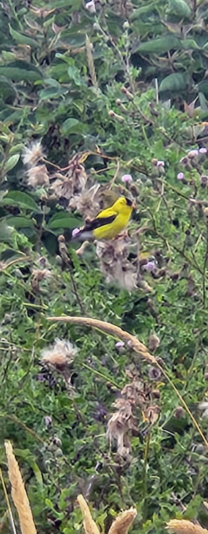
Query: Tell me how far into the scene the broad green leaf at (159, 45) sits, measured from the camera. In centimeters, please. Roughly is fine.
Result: 277
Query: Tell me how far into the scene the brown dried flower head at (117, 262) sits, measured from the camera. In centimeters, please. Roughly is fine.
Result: 190
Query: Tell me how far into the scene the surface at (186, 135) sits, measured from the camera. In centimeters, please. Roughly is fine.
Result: 233
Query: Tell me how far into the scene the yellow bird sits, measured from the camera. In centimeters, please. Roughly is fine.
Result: 197
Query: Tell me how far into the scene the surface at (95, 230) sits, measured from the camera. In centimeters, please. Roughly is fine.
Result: 200
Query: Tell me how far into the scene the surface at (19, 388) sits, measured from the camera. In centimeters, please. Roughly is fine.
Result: 187
